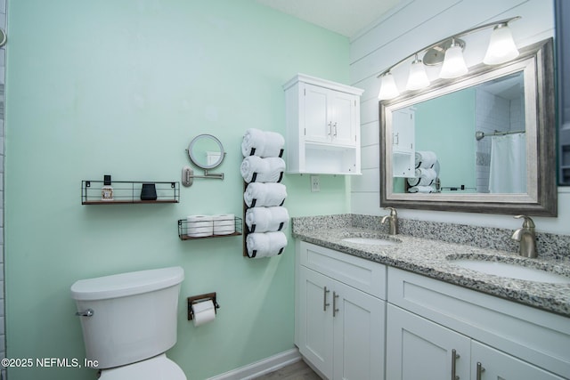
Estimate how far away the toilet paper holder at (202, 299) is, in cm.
152.8
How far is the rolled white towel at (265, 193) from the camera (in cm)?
155.6
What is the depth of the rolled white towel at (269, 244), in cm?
158.7
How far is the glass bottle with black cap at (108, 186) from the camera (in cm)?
125.4
